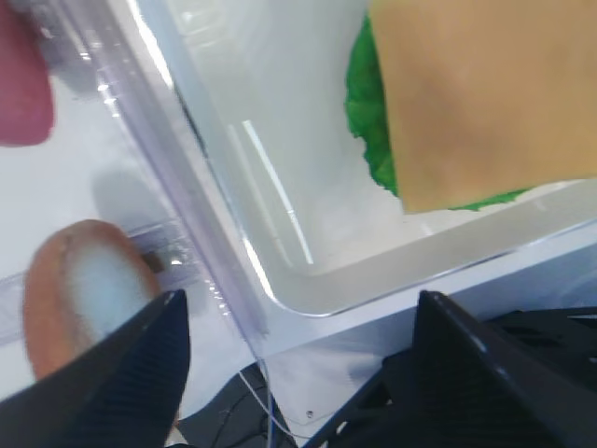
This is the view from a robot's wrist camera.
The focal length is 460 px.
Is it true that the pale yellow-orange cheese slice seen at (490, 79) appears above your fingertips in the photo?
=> yes
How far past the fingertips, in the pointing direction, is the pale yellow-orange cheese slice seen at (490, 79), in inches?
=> 3.1 inches
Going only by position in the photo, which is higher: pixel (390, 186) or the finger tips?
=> pixel (390, 186)
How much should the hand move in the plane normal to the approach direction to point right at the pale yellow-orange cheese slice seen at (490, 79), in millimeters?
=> 73 millimeters right, then 50 millimeters up
